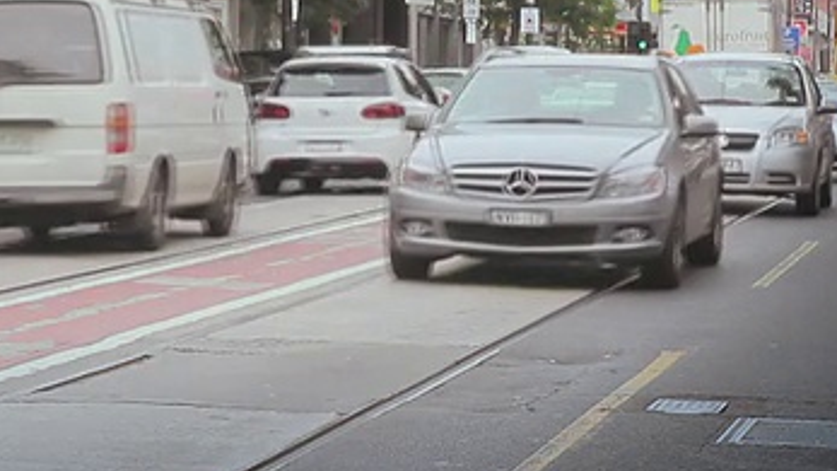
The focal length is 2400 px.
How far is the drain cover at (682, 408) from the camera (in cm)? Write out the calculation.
Edges: (647, 406), (726, 408)
Actual size ≈ 33.8 cm
Size in pixels = √((726 - 647)² + (408 - 406)²) = 79 px
Distance from the camera = focal length × actual size / size in pixels = 2400 × 33.8 / 79 = 1026.8 cm
